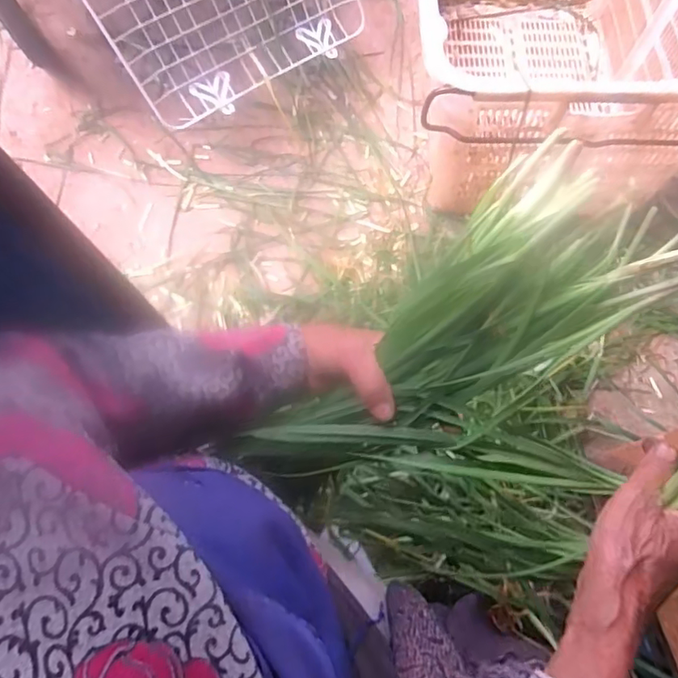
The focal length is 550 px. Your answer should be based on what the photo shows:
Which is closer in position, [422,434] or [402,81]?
[422,434]

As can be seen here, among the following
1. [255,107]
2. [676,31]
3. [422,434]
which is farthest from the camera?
[255,107]

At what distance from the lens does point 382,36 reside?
119.0cm

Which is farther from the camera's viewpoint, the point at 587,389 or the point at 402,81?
the point at 402,81

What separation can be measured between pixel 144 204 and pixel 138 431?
2.395 ft

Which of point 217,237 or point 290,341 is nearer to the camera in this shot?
point 290,341

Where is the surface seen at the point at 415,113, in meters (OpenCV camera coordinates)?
(0.163, -0.477, 1.103)

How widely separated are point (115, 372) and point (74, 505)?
7.62 inches

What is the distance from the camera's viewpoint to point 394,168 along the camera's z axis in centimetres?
105.4

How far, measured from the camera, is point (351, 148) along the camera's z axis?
1.076 meters

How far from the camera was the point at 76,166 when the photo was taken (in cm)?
108.5

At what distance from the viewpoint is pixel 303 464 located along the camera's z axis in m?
0.486

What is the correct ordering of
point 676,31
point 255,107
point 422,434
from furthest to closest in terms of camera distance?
point 255,107
point 676,31
point 422,434

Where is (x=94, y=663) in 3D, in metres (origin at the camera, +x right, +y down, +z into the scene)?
(-0.089, 0.119, 0.231)

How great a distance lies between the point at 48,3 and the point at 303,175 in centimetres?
73.9

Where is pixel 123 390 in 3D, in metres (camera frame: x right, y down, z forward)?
(-0.154, 0.035, 0.427)

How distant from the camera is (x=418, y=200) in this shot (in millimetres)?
1034

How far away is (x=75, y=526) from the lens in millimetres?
242

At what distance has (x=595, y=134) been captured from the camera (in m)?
0.751

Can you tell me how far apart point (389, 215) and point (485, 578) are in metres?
0.625

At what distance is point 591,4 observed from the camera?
115.5cm

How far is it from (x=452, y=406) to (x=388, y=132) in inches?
32.27

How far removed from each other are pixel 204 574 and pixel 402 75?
3.799 ft
